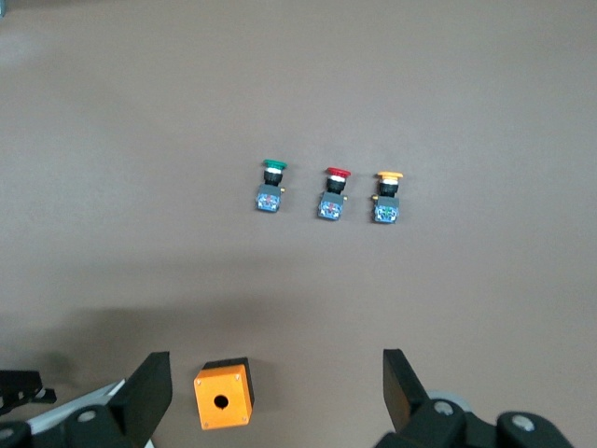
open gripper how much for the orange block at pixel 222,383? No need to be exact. roughly 8 cm
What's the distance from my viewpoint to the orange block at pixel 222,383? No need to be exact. roughly 53 cm
